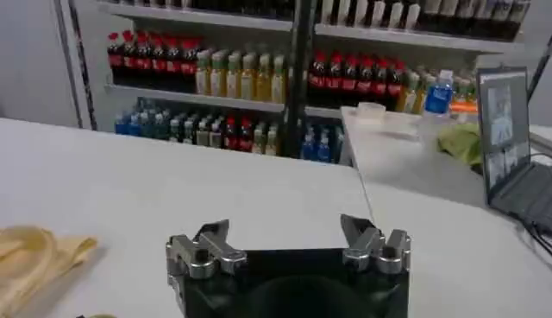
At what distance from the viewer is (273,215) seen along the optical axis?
1.466 feet

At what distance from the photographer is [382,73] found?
1.30 metres

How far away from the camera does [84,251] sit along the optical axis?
0.34 m

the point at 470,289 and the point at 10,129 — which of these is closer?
the point at 470,289

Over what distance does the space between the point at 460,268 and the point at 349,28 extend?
110.9 centimetres

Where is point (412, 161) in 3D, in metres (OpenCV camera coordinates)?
(0.334, -0.008, 0.714)

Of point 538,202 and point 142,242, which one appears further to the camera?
point 538,202

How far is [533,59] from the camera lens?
3.891ft

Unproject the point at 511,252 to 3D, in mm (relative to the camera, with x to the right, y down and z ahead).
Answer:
(344, 131, 420)

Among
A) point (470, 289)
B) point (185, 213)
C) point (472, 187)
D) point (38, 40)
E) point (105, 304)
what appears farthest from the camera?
point (38, 40)

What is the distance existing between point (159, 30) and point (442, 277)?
173.6 cm

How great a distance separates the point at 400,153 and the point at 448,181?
15.9cm

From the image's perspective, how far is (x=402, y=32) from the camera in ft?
4.01

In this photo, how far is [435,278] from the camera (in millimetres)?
358

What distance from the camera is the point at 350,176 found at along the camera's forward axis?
23.47 inches

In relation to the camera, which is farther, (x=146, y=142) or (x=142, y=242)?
(x=146, y=142)

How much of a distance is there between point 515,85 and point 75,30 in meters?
1.58

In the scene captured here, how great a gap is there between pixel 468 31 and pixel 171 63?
4.441 feet

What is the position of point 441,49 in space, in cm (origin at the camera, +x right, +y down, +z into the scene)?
(85.8, -60.7, 150.1)

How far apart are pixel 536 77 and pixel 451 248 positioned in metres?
1.19

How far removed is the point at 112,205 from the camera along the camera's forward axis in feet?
1.41

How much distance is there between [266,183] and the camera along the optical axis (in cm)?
53.6

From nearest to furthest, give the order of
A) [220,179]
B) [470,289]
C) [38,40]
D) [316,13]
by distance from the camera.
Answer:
[470,289] → [220,179] → [316,13] → [38,40]
